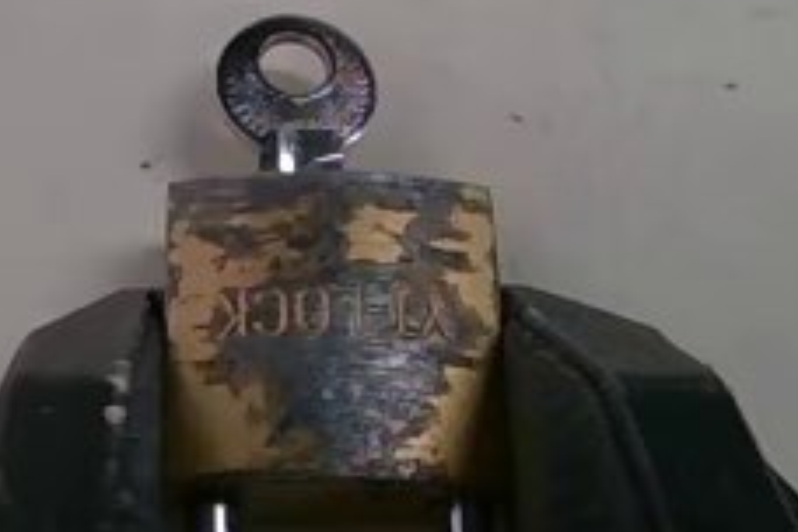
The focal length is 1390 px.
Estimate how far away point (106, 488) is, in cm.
7.1
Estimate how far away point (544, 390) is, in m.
0.082
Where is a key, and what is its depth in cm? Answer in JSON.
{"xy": [295, 92], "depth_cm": 10.2}
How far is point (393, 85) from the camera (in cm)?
11.7
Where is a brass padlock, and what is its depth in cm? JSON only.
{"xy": [330, 327], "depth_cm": 9.0}
